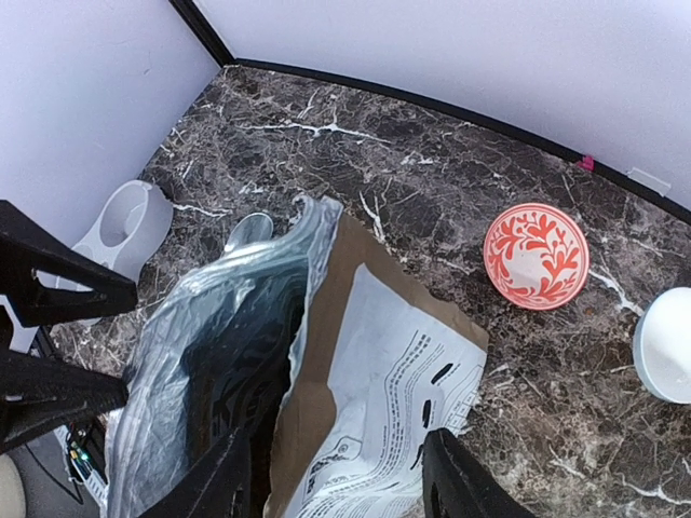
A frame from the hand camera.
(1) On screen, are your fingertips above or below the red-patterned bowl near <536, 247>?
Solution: In the 2D image, the fingertips are below the red-patterned bowl near <536, 247>.
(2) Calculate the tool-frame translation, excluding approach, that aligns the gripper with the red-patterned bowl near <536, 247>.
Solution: Move 224 mm to the right and 62 mm down.
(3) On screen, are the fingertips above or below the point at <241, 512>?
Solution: In the image, the fingertips are above the point at <241, 512>.
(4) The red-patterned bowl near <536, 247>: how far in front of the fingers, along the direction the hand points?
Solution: Around 283 mm forward.
